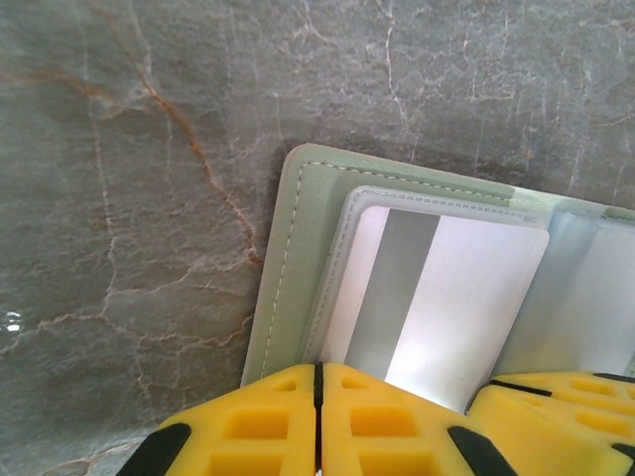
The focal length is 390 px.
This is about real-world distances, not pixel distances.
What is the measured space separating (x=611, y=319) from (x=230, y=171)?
0.132 meters

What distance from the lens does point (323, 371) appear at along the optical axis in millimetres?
85

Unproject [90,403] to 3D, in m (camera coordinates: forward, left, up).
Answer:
(0.081, 0.046, -0.034)

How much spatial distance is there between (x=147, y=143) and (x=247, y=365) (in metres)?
0.053

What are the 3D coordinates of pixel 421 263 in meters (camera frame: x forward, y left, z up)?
(0.090, -0.025, -0.006)

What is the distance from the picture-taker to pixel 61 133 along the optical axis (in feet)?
0.209

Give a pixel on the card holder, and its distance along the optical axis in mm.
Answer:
(298, 258), 83 mm

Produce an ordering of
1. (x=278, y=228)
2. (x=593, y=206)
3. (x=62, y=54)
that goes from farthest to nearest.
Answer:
1. (x=593, y=206)
2. (x=278, y=228)
3. (x=62, y=54)

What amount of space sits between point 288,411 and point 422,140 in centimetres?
6.4

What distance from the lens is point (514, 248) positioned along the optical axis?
99 mm

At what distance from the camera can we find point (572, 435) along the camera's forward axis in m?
0.083

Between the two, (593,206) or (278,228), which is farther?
(593,206)

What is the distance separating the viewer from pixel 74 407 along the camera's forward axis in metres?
0.080

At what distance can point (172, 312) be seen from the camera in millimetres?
81

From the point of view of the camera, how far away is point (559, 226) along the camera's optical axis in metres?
0.105

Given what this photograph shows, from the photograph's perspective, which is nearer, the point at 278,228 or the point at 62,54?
the point at 62,54

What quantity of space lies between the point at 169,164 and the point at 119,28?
23mm

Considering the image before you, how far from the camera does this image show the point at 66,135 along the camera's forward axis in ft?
0.210
